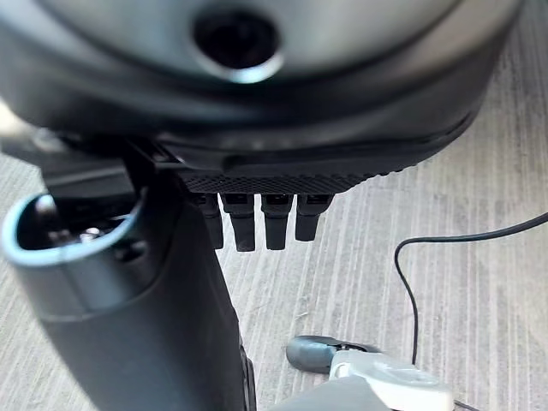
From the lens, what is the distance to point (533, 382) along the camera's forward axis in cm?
46.5

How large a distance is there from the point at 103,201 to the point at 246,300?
0.626 metres

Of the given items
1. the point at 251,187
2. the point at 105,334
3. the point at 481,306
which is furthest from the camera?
the point at 481,306

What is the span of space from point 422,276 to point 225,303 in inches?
23.39

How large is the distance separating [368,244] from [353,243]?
0.112 ft

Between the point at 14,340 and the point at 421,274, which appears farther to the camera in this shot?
the point at 14,340

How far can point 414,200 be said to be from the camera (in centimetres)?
60.5

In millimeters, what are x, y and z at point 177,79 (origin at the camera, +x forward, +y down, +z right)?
(46, -24, -17)

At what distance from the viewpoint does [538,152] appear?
0.574m

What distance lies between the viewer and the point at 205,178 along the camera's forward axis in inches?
2.87

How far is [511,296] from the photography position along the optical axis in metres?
0.512

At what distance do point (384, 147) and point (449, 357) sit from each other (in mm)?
627

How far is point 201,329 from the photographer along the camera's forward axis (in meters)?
0.061

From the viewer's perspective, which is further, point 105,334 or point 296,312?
point 296,312

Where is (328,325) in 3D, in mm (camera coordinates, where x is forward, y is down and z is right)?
(571, 247, 121)

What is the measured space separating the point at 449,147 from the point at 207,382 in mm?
740

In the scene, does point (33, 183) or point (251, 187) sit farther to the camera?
point (33, 183)

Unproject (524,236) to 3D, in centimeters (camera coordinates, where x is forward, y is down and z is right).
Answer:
(53.6, 4.7, 52.4)

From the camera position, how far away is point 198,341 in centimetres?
6.1

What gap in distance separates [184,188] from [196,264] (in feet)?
0.066

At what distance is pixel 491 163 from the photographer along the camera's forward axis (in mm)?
593

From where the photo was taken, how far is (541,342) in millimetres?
479

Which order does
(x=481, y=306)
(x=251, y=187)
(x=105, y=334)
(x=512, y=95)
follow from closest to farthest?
1. (x=105, y=334)
2. (x=251, y=187)
3. (x=481, y=306)
4. (x=512, y=95)
